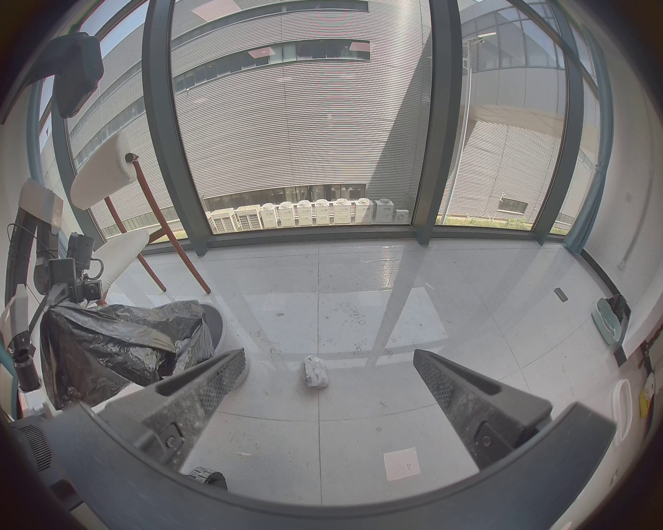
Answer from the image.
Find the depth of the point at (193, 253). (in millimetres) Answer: 1057 millimetres
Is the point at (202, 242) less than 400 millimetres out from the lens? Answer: nope
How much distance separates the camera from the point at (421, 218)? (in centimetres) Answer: 99.0 centimetres
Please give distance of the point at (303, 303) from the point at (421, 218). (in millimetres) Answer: 842 millimetres
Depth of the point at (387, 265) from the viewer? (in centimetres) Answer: 88.4 centimetres
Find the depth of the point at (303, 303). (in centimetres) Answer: 73.1 centimetres
